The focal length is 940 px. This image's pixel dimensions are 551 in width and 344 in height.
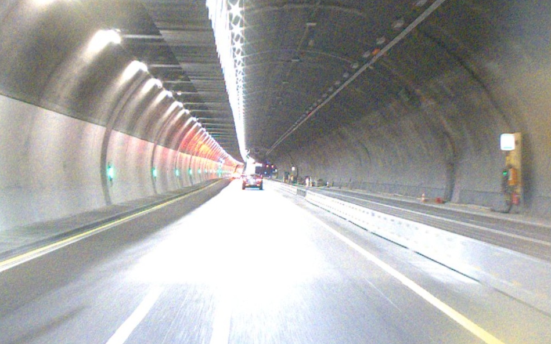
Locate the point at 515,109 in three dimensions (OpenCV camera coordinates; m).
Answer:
(9.22, -2.29, 36.09)

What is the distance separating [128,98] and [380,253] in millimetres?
22628

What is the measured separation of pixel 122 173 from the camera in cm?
4370

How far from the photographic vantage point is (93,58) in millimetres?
28098

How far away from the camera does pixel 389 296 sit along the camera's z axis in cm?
1164

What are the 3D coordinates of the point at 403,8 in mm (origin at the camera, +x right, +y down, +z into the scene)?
(4820, -5889, 35372)

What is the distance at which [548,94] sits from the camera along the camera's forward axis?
3169 centimetres

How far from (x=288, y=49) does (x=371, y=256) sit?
3596 cm

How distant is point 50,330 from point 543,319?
5102 millimetres

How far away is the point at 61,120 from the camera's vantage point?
2831 cm

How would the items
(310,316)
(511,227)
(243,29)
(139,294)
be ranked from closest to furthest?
(310,316) < (139,294) < (511,227) < (243,29)

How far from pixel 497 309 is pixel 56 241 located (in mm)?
11798

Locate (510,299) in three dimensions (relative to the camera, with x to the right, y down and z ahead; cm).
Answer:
(293, 151, 1170)

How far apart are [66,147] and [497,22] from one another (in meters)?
14.4

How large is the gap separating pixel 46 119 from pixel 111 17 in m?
3.32

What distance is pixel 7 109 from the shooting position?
2219 centimetres

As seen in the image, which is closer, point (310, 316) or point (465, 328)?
point (465, 328)

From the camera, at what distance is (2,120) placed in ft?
71.7

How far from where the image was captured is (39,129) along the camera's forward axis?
25815 millimetres

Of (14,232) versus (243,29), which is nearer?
(14,232)

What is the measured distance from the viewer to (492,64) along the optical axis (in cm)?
3480

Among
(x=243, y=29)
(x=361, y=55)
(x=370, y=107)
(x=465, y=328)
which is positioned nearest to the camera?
(x=465, y=328)

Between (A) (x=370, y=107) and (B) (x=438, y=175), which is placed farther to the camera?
(A) (x=370, y=107)
